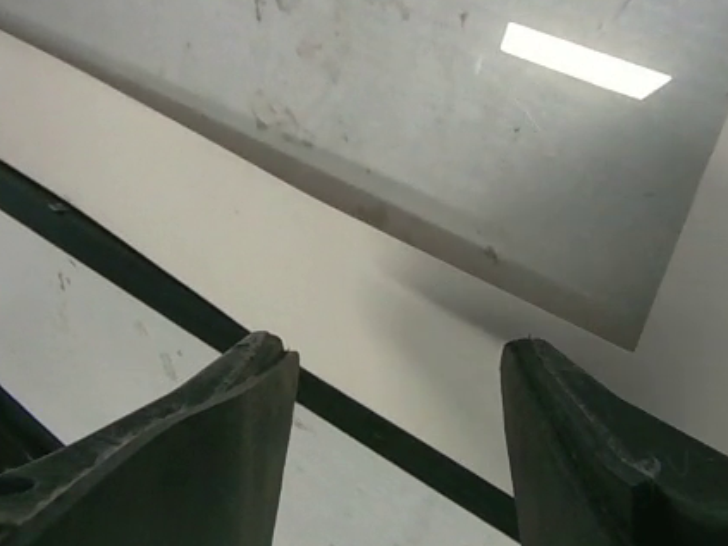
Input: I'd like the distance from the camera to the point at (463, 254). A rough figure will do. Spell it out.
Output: seventeen centimetres
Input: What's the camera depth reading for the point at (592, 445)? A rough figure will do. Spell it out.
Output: nine centimetres
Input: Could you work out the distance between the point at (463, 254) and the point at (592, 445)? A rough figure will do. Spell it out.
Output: nine centimetres
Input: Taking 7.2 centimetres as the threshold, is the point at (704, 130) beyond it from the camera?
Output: yes
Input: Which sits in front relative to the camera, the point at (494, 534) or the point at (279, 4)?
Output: the point at (279, 4)
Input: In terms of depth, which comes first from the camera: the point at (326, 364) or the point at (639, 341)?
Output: the point at (639, 341)
